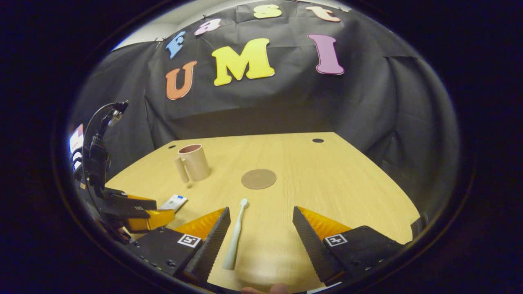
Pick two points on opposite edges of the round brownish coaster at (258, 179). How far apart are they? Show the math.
True size ≈ 9.3 cm
Opposite edges: (241, 179), (276, 179)
Apparent size = 276 − 241 = 35 px
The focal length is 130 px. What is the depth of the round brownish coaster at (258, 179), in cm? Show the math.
Depth = focal length × true size / apparent size = 130 × 9.3 / 35 = 34.5 cm
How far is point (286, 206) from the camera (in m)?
0.24
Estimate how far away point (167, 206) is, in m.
0.23
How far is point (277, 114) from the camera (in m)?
0.67
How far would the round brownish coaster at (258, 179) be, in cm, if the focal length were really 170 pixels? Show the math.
Depth = focal length × true size / apparent size = 170 × 9.3 / 35 = 45.2 cm
